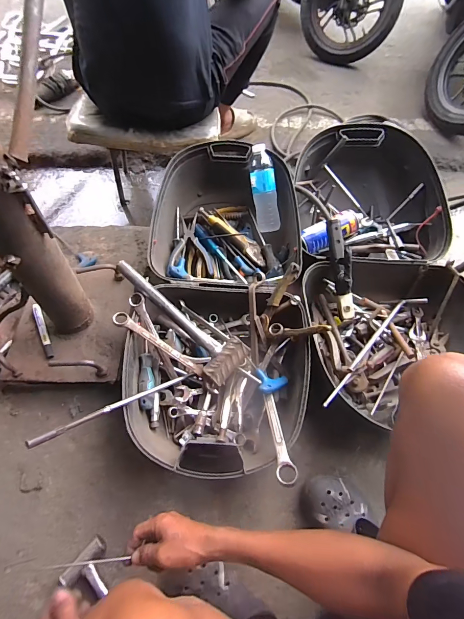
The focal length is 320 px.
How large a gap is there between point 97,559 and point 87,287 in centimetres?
56.7

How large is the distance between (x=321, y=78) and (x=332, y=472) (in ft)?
6.165

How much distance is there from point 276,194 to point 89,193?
2.769 ft

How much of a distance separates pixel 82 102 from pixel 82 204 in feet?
1.152

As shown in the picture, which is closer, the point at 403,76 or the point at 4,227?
the point at 4,227

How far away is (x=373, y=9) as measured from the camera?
5.450 feet

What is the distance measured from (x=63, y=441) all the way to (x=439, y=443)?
66.4cm

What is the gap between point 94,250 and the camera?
94.3cm

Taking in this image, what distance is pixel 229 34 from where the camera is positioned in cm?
95.9

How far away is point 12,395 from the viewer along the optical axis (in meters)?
0.730

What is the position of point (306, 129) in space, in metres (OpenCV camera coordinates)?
(0.340, -0.825, 1.475)

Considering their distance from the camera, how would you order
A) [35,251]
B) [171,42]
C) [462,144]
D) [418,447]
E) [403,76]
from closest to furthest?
[418,447]
[35,251]
[171,42]
[462,144]
[403,76]

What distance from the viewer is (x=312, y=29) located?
1.773 metres

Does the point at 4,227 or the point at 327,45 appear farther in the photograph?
the point at 327,45

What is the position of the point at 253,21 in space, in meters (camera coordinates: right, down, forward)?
(0.067, -0.882, 0.986)

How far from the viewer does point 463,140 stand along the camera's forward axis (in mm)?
1466

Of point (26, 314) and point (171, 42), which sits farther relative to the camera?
point (171, 42)

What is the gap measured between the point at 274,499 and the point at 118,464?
0.319 metres

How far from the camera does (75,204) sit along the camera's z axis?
1.278 meters

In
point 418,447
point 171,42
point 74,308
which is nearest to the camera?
point 418,447

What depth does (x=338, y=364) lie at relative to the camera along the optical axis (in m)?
0.709

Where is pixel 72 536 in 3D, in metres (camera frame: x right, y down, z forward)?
(-0.289, 0.412, 0.585)

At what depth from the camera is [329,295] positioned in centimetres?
80.7
